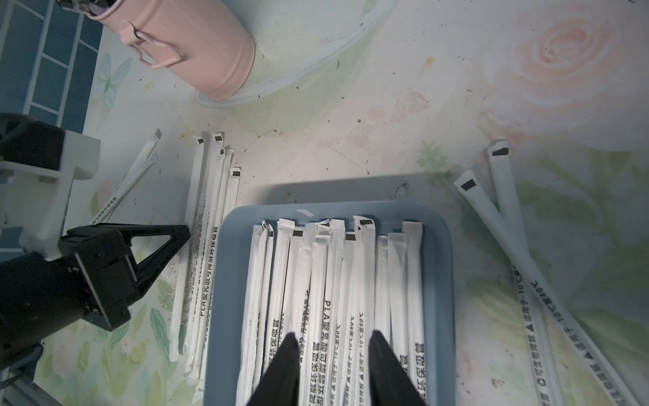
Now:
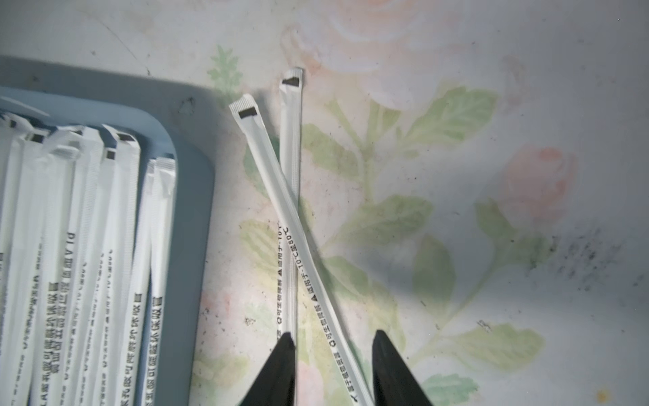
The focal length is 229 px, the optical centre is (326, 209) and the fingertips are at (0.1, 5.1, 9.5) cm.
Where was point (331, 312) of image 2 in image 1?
[612, 373]
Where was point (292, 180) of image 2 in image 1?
[521, 234]
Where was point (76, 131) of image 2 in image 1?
[325, 223]
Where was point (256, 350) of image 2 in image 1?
out of view
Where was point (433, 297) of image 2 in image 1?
out of view
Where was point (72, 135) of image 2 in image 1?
[320, 227]
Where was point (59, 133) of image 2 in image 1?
[309, 227]
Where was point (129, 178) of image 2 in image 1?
[369, 252]
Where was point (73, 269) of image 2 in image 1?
[329, 331]
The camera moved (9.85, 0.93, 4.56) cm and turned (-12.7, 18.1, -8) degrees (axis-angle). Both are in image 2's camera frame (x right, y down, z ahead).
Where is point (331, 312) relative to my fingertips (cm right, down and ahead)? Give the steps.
Same point in image 1: (612, 373)
Lens distortion: small
With the camera's turn undone = (612, 373) rotated by (12.7, -18.1, 8) degrees = (445, 300)
Parallax in x = 445 − 331 = 114 px
Pixels from centre = 445 − 326 = 119 px
Depth = (focal length × move right − pixels from centre × move ahead) / parallax = (229 × 9.85 − 119 × 4.56) / 114 = (2255.65 − 542.64) / 114 = 1713.01 / 114 = 15.0 cm
Right of the camera ≈ 0.3 cm
Down from the camera ≈ 6.3 cm
From the fingertips = (right, down, depth) − fingertips = (0.3, 6.3, 15.0) − (0.1, 5.1, 9.5) = (0.2, 1.2, 5.5) cm
Would the fingertips close on that exact spot? no
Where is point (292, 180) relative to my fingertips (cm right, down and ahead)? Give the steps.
Same point in image 1: (521, 234)
Lens distortion: small
With the camera's turn undone = (521, 234) rotated by (12.7, -18.1, 8) degrees = (418, 200)
Parallax in x = 418 − 292 = 126 px
Pixels from centre = 418 − 326 = 92 px
Depth = (focal length × move right − pixels from centre × move ahead) / parallax = (229 × 9.85 − 92 × 4.56) / 126 = (2255.65 − 419.52) / 126 = 1836.13 / 126 = 14.6 cm
Right of the camera = (x − centre x) × depth / focal length = (292 − 326) × 14.6 / 229 = -2.2 cm
Down from the camera = (y − centre y) × depth / focal length = (180 − 209) × 14.6 / 229 = -1.8 cm
From the fingertips = (right, down, depth) − fingertips = (-2.2, -1.8, 14.6) − (0.1, 5.1, 9.5) = (-2.3, -6.9, 5.1) cm
Would the fingertips close on that exact spot? no
